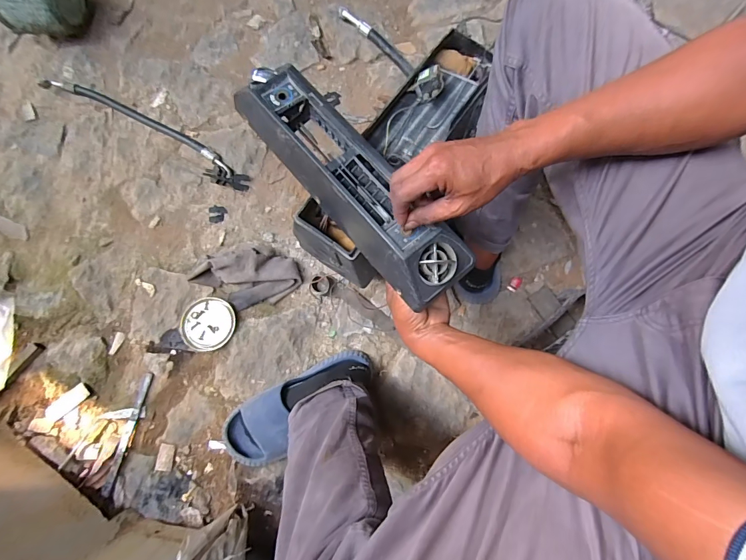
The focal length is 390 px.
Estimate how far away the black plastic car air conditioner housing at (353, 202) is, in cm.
48.5
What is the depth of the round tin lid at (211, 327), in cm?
77.8
